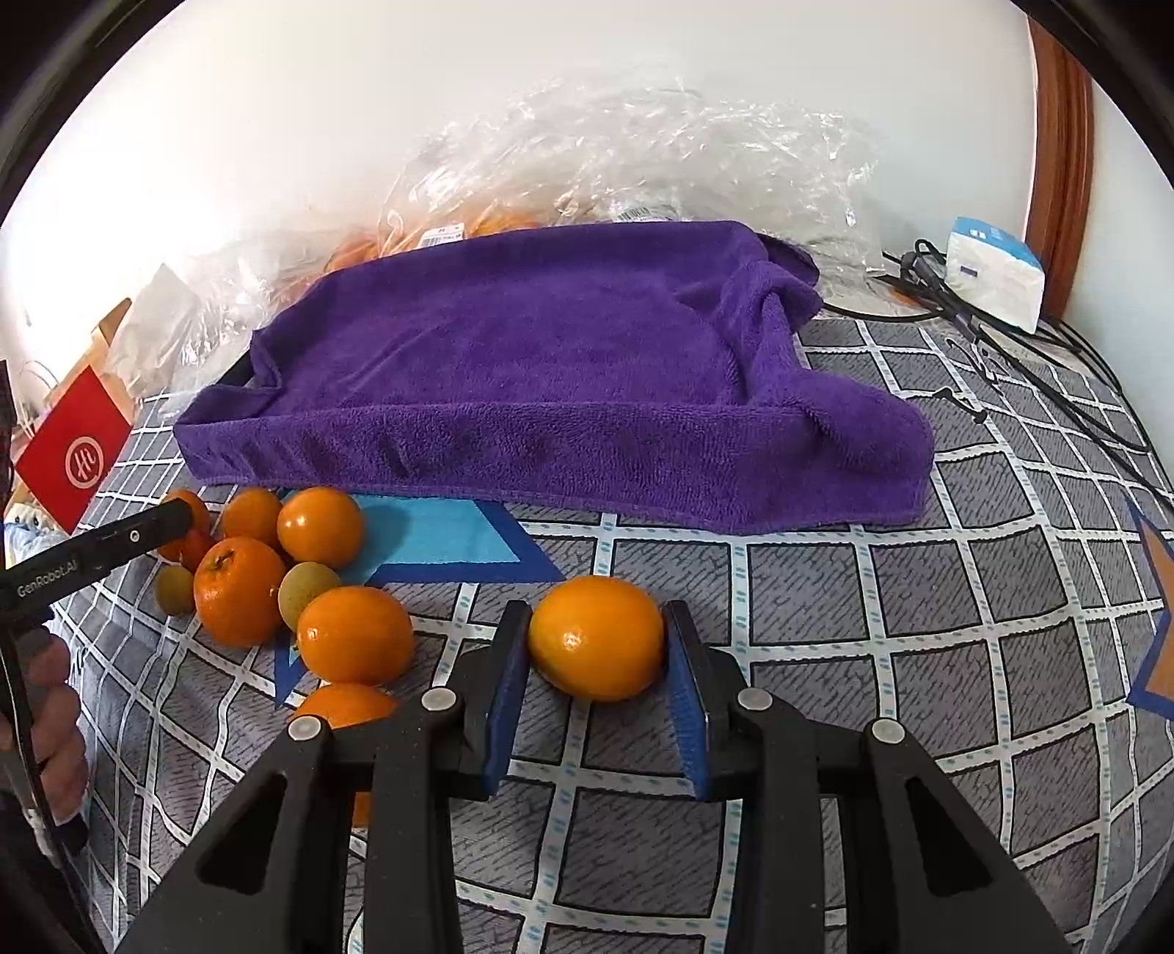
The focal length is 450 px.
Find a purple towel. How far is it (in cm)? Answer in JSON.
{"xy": [621, 369], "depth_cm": 19.8}
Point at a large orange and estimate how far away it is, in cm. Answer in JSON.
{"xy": [596, 630], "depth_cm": 10.0}
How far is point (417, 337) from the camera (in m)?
0.249
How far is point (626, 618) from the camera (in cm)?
10.2
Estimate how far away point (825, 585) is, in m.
0.124
